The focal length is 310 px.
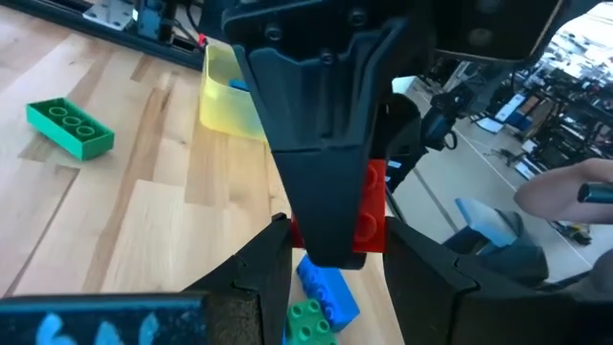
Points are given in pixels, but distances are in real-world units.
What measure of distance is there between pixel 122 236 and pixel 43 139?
125 mm

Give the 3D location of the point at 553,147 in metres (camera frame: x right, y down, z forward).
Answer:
(2.850, -0.331, 3.589)

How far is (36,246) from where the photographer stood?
207 millimetres

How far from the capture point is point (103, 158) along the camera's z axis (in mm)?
286

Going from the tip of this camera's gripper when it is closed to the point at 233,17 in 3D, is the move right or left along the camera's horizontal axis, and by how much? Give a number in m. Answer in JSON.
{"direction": "left", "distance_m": 0.030}

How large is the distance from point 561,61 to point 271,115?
5.04 m

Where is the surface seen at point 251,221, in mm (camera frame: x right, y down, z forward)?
(-58, 46, 310)

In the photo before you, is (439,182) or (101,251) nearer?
(101,251)

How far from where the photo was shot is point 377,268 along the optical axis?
0.34 meters

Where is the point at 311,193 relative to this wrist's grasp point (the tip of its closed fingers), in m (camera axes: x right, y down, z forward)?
(-0.009, -0.014, -0.019)

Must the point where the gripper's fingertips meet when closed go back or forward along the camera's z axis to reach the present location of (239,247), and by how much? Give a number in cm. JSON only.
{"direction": "forward", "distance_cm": 17.1}

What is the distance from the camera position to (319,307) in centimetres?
24.0

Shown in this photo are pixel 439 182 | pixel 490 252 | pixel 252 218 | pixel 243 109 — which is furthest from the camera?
pixel 439 182

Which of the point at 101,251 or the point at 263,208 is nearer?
the point at 101,251

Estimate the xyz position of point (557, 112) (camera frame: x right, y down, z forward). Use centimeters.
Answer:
(296.4, -74.8, 365.8)

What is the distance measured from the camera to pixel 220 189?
0.32m

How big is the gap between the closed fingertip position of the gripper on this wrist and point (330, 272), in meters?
0.17

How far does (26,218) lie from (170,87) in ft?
0.85

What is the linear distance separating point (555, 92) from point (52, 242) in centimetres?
490.7

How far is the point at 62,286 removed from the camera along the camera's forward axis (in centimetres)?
19.7

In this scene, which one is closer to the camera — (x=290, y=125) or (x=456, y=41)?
(x=290, y=125)

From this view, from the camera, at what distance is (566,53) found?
3.76m

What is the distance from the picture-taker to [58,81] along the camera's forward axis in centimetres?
33.6

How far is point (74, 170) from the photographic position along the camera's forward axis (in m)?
0.26

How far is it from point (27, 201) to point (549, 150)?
4.57 m

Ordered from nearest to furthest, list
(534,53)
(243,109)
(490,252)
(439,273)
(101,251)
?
(439,273), (534,53), (101,251), (243,109), (490,252)
